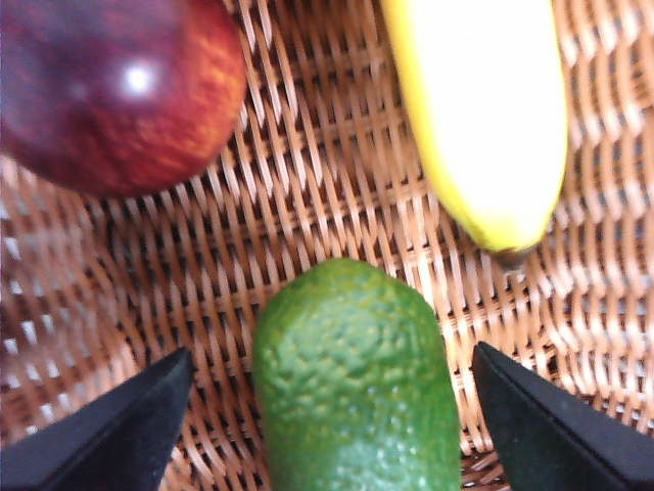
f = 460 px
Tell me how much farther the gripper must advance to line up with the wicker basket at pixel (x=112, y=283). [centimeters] About 2.8 centimetres.
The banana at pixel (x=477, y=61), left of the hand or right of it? Right.
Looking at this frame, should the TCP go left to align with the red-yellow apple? Yes.
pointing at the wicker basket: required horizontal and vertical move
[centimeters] Left 7.1 centimetres, up 0.8 centimetres.
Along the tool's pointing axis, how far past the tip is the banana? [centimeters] About 1.5 centimetres.
